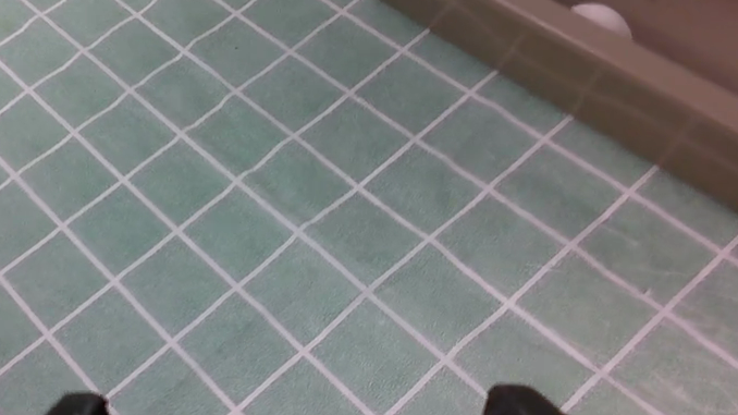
[request] Which is more close to camera, the point at (367, 307) or the point at (217, 106)?
[reply] the point at (367, 307)
[request] How much distance separates the camera from the point at (40, 266)?
[reply] 47.8 cm or so.
[request] I need to know: is the point at (680, 369) nearer the camera than the point at (269, 166) is? (Y/N)
[reply] Y
[request] So how far away from us is the point at (316, 413) in this picture?
[reply] 41.9 cm from the camera.
[request] How far does the point at (367, 307) sit from the point at (269, 166)?
[reply] roughly 9.9 cm
